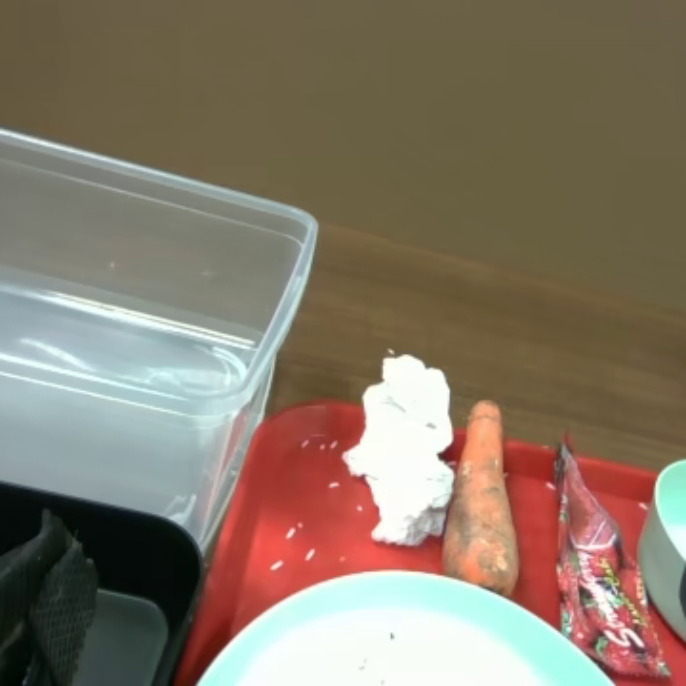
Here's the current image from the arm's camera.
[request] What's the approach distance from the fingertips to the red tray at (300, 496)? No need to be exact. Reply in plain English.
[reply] About 179 mm.
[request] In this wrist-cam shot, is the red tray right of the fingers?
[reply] Nope.
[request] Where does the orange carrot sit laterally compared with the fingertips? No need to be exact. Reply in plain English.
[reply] About 43 mm right, I think.
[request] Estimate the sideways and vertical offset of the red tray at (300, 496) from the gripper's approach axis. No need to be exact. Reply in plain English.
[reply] The gripper should go 45 mm left and 136 mm down.
